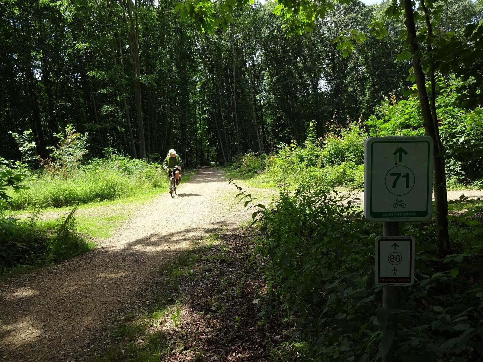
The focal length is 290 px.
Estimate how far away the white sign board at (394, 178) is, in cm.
121.2
